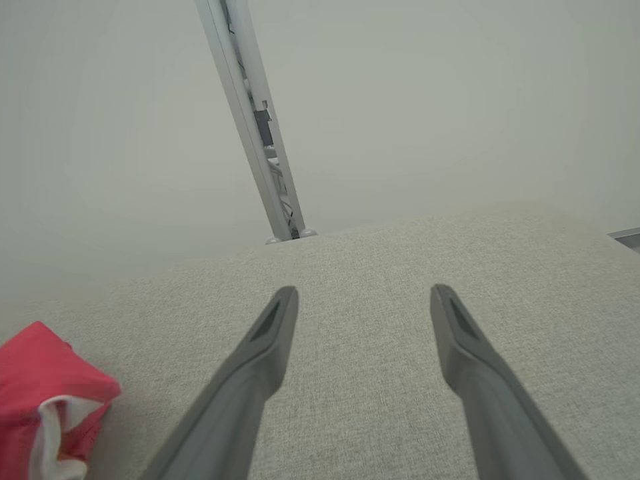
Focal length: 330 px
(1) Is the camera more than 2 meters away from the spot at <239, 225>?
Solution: no
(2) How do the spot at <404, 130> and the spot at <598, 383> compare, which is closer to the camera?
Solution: spot at <598, 383>
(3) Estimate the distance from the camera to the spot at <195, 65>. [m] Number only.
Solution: 0.588
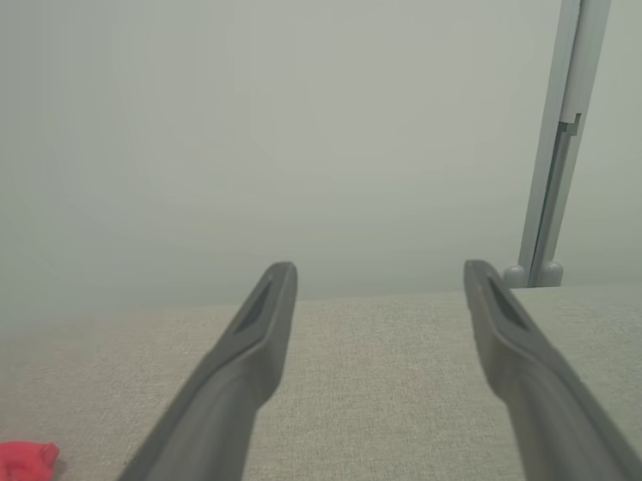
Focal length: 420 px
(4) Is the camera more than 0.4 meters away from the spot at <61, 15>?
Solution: yes
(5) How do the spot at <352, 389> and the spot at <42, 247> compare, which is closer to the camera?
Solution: spot at <352, 389>
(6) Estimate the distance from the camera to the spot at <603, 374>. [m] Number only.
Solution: 0.280
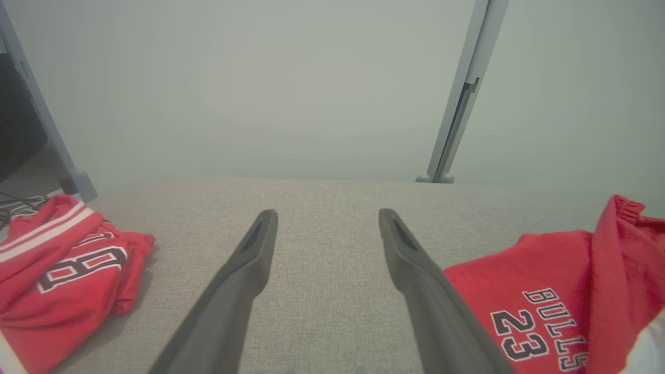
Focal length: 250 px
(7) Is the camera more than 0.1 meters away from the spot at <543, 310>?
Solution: yes
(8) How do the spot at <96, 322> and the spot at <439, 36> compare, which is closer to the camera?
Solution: spot at <96, 322>
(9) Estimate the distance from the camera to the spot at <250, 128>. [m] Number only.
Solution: 0.624
